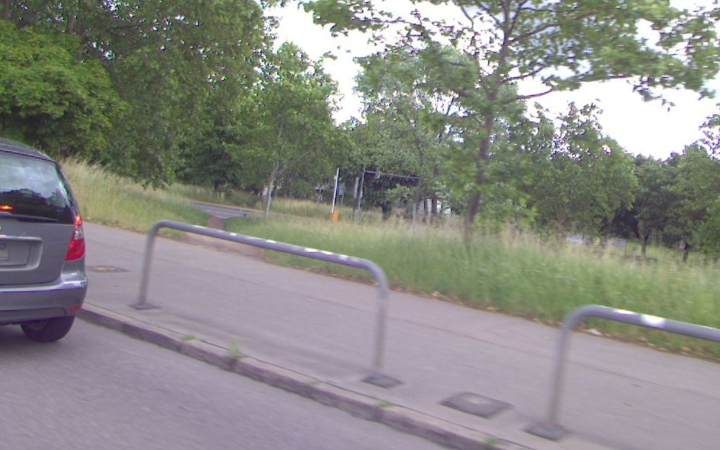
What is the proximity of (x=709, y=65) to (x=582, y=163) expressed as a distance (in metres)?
43.6

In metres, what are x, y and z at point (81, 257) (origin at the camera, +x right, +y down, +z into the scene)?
(-1.95, 0.22, 5.30)

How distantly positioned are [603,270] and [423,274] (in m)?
2.63

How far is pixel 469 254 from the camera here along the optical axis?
1152 cm

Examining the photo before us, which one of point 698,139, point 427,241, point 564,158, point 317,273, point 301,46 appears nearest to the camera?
point 317,273

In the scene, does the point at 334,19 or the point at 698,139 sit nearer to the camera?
the point at 334,19

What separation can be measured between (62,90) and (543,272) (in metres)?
13.0

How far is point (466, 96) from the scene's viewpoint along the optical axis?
12.6 meters

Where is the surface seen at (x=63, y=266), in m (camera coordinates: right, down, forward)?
(-1.98, 0.26, 5.07)

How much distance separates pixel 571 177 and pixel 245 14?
35.6 meters

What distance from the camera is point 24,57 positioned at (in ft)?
60.9

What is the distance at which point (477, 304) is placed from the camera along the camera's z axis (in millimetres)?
9466

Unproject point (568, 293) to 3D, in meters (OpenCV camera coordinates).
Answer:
(2.76, 0.87, 9.17)

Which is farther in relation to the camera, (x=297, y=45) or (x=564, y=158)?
(x=564, y=158)

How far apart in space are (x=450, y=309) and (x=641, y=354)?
2.45m

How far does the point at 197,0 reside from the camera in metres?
19.2

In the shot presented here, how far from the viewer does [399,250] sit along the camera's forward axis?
12193 mm

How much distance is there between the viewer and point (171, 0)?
68.8ft

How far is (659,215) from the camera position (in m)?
64.1

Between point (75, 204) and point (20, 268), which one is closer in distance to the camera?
point (20, 268)

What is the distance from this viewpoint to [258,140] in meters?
46.7

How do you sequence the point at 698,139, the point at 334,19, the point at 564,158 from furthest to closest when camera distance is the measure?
the point at 564,158
the point at 698,139
the point at 334,19

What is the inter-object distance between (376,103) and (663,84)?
37943 millimetres
